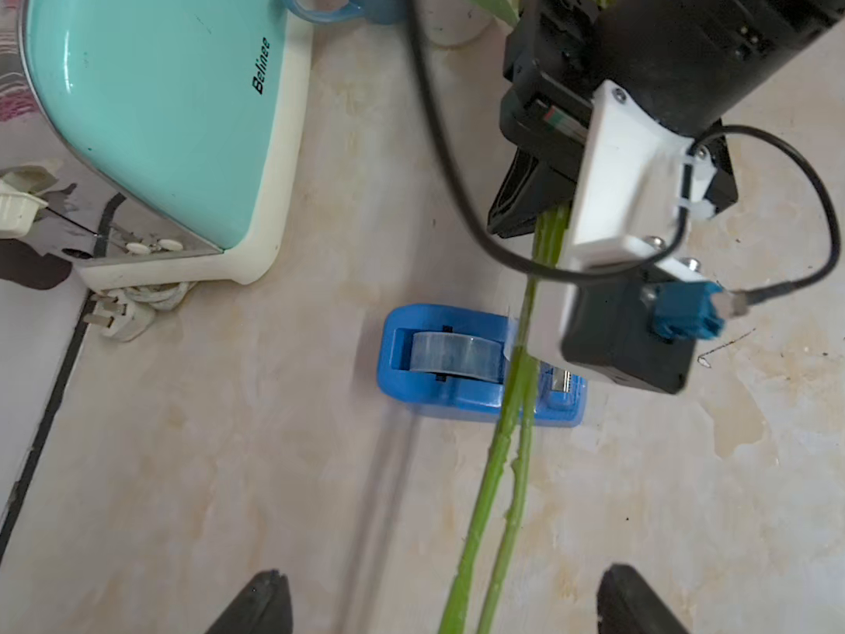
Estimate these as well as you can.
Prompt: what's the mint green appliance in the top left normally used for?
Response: toasting bread

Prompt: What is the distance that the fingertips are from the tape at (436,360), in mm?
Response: 181 mm.

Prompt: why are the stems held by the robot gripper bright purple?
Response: they're not purple, they're green

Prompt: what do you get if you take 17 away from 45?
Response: 28

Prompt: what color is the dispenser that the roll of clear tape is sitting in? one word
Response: blue

